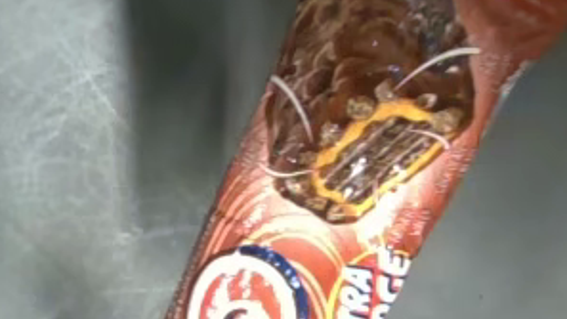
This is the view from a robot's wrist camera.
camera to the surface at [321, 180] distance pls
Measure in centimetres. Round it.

12 cm

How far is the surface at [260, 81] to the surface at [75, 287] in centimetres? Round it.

7 cm

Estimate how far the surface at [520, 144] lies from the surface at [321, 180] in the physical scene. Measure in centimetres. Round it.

5 cm

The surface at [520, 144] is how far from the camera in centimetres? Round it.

13 cm

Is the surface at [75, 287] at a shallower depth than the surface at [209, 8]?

nope

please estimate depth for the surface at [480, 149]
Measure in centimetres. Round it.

13 cm

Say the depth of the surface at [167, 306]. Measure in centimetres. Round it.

15 cm

